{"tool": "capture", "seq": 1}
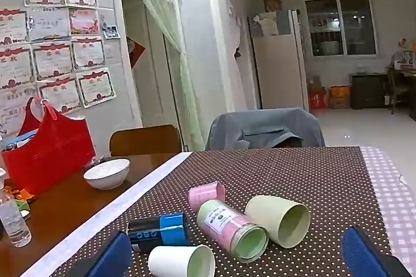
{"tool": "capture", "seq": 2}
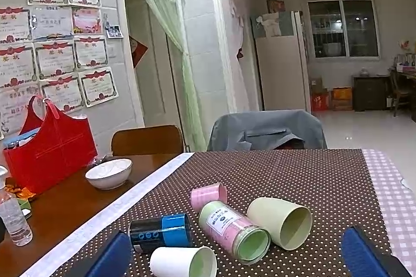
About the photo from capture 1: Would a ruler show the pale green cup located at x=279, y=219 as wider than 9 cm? No.
